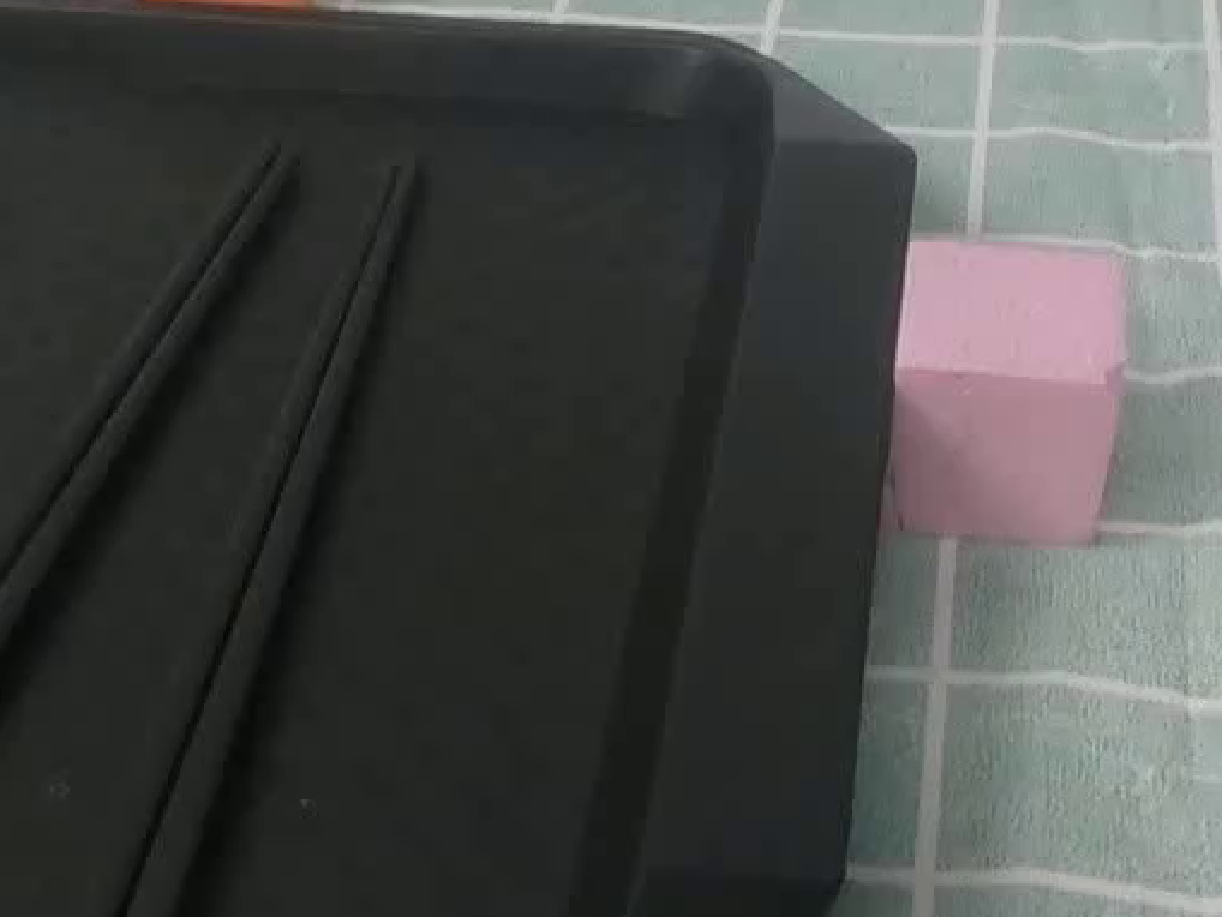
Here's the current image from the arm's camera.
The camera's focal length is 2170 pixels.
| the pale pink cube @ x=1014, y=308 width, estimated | 3.4 cm |
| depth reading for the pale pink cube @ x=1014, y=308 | 34.2 cm |
